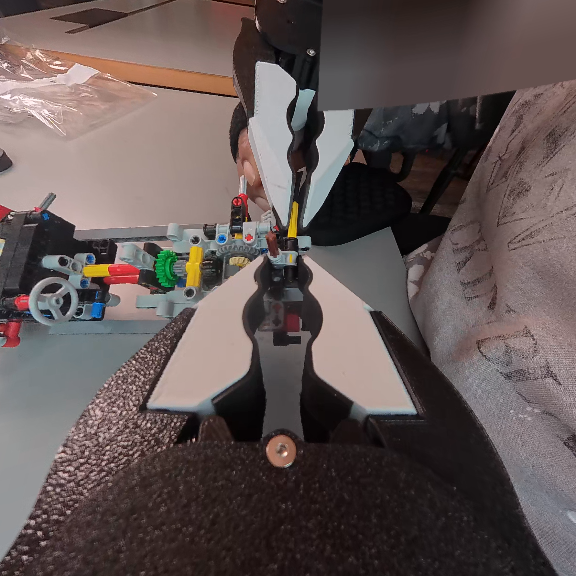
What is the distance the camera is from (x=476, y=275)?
19.8 centimetres

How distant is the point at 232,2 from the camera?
70.24 inches

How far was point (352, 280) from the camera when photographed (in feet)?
0.858

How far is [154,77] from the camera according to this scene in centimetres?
50.9

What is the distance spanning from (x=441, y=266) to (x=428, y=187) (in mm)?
1869

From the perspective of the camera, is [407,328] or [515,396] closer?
[515,396]

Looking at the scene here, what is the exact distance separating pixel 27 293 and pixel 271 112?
16.3 cm

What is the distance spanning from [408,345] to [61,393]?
210 mm

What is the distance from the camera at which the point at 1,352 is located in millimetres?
178

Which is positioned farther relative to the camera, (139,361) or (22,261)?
(22,261)

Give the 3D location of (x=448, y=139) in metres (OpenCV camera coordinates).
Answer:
(0.202, -0.186, 0.328)

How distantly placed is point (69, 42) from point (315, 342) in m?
0.830

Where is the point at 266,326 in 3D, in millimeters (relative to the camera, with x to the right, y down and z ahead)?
(-11, 21, 139)

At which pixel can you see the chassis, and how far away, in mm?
[187,262], 149 mm

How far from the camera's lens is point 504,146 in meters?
0.205

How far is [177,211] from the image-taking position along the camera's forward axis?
0.294m

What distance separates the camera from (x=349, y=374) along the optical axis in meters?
0.072

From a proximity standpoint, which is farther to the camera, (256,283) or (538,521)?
(538,521)
